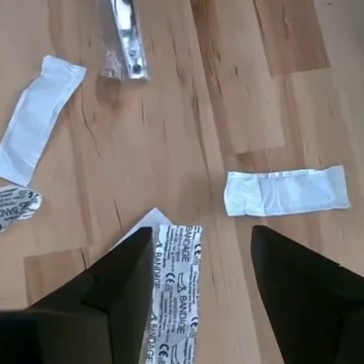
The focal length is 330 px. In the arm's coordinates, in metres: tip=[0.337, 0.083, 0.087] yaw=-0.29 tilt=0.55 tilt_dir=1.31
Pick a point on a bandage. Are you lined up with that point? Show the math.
Bandage: pixel (172, 288)
Where the gripper would land: (196, 240)
Offset right in the image ≈ -0.015 m
Offset up in the image ≈ -0.028 m
Image right, in the arm's axes = (cos(yaw), sin(yaw)) = (cos(-0.29), sin(-0.29)) = (0.958, -0.286)
Image up, in the arm's axes = (-sin(yaw), cos(yaw)) = (0.286, 0.958)
Move = offset right × image right + offset up × image up = -0.015 × (0.958, -0.286) + (-0.028) × (0.286, 0.958) = (-0.022, -0.023) m
New position = tip + move = (0.337, 0.083) + (-0.022, -0.023) = (0.315, 0.060) m
Distance to move = √((-0.022)² + (-0.023)²) = 0.032 m
Lined up (within 0.02 m)? 0.032 ≥ 0.02, so no
